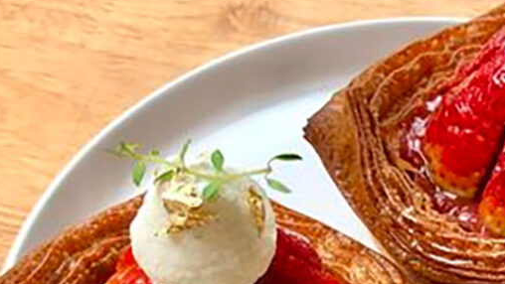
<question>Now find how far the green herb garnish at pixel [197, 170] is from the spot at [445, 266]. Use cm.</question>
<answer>7.0 centimetres.</answer>
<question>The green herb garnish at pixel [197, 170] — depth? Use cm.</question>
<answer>40.0 centimetres.</answer>
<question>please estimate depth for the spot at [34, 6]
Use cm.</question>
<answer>55.3 centimetres.</answer>
